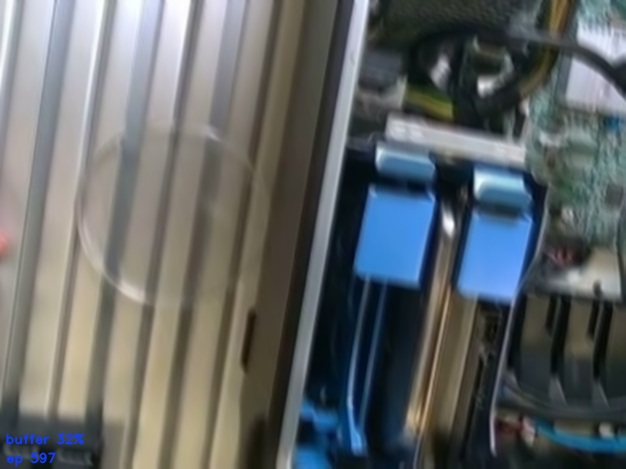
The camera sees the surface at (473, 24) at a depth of 0.241m.
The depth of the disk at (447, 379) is 0.197m.
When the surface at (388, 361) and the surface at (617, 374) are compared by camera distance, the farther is the surface at (617, 374).
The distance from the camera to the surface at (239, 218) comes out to 0.343m.
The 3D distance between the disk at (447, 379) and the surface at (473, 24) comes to 0.136m.
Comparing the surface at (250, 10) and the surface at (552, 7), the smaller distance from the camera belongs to the surface at (552, 7).
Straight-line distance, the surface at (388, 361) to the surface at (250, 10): 0.208m.
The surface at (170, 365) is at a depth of 0.347m.
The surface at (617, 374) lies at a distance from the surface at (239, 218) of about 0.201m.
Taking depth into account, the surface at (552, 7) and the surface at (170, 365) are 0.256m apart.
